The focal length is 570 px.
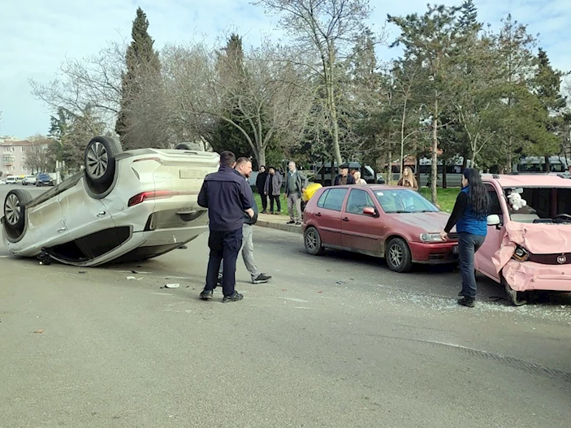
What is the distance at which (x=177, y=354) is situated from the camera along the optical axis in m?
5.11

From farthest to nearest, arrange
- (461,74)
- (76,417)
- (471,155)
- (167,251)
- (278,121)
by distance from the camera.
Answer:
1. (471,155)
2. (278,121)
3. (461,74)
4. (167,251)
5. (76,417)

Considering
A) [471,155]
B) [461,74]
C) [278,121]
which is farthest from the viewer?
[471,155]

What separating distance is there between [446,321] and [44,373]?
13.3ft

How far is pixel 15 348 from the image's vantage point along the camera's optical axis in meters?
5.33

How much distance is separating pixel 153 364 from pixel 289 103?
21835 millimetres

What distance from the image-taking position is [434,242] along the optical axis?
354 inches

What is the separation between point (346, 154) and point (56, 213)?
27.2 metres

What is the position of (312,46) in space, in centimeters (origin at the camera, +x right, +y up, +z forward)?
(93, 581, 1987)

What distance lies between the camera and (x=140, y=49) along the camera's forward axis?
41.2 meters

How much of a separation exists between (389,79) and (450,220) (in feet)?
60.1

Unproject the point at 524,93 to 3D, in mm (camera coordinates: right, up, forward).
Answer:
(10918, 5498, 25909)

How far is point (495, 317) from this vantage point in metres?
6.45

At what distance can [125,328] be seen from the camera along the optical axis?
6.00m

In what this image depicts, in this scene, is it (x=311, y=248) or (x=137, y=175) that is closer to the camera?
(x=137, y=175)

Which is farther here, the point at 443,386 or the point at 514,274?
the point at 514,274

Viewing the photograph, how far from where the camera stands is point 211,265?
7254 millimetres

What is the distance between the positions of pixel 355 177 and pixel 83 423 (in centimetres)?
1062

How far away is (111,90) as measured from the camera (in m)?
37.7

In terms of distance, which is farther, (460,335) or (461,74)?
(461,74)

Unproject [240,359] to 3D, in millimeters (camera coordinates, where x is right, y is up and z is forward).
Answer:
(-386, -1259, 4973)

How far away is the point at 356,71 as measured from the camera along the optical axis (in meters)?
21.5

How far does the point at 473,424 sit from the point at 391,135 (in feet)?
87.6
